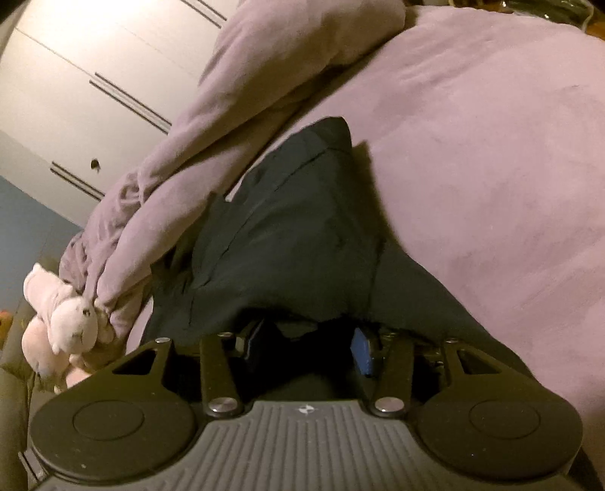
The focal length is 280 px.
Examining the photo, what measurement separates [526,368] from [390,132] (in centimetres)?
22.9

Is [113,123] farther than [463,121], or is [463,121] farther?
[113,123]

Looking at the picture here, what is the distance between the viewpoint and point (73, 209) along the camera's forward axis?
174.1 centimetres

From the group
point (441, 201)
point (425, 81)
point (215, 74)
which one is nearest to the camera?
point (441, 201)

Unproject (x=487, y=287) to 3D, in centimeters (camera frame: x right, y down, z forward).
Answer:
(10.0, 1.6, 13.1)

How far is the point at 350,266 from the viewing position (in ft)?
0.475

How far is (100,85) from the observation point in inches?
49.19

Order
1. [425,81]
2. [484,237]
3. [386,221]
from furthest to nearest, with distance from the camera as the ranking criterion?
[425,81] → [386,221] → [484,237]

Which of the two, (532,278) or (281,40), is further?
(281,40)

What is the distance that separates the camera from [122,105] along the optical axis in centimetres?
141.5

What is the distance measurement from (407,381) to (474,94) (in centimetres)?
24.8

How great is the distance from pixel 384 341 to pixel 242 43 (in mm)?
437

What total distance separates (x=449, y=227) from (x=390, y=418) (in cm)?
14.4

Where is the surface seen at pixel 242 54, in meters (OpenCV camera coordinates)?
(-0.096, -0.302, 0.331)

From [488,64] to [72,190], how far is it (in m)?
2.565

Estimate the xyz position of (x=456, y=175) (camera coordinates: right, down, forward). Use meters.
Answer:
(0.107, -0.058, 0.174)

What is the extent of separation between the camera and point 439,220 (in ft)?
0.564

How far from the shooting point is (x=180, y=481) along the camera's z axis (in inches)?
1.29

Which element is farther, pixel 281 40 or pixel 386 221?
pixel 281 40

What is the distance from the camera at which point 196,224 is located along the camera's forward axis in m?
0.423

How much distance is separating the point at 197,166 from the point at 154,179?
0.120 meters

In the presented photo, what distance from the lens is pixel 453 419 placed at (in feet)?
0.155

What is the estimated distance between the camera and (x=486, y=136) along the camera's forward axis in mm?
165
